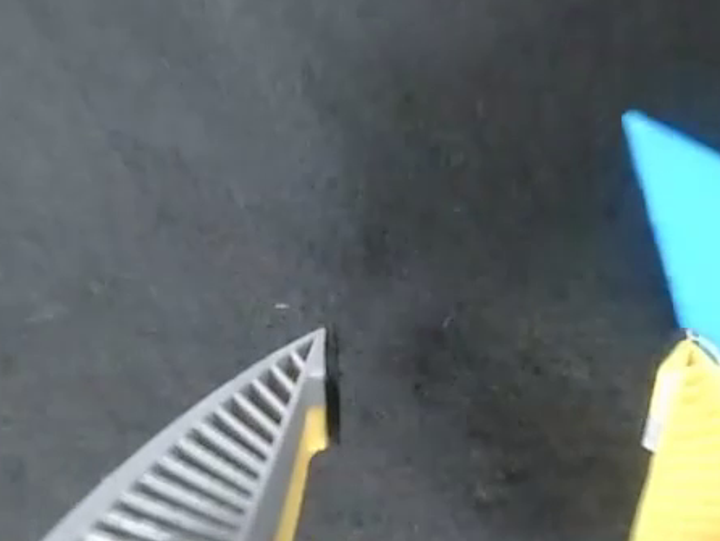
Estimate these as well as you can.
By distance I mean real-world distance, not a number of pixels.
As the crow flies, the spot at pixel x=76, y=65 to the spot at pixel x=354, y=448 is 8.8 cm.
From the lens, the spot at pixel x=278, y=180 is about 13.2 cm away.
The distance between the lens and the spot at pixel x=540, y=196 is 12.1 cm.
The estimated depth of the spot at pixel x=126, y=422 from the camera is 15.3 cm.
